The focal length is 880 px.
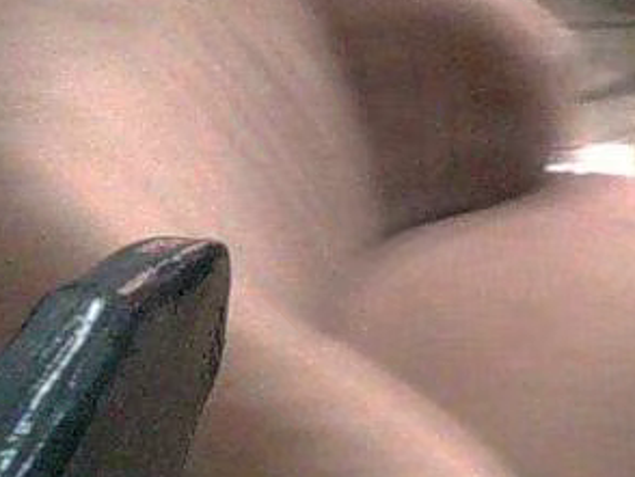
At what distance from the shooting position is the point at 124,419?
0.08 m

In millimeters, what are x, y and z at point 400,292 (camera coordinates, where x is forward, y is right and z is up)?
(810, 77, -50)

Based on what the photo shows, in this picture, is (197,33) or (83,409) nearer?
(83,409)

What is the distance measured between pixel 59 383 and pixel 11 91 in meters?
0.48

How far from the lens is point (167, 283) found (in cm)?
8.9

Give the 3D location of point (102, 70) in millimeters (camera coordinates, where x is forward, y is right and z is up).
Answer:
(598, -139, 111)

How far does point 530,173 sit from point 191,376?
0.88 m

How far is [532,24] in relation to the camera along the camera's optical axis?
35.40 inches

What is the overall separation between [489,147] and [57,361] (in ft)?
2.85

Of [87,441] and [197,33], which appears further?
[197,33]

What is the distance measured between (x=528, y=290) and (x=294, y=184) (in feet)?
0.74

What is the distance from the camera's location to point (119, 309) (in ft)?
0.27

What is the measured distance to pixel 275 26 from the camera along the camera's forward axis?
0.80 meters

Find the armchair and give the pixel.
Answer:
(396,389)

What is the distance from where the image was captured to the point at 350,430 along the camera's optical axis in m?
0.39

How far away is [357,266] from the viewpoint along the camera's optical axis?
2.754 feet

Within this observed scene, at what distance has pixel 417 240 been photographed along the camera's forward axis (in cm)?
88.6
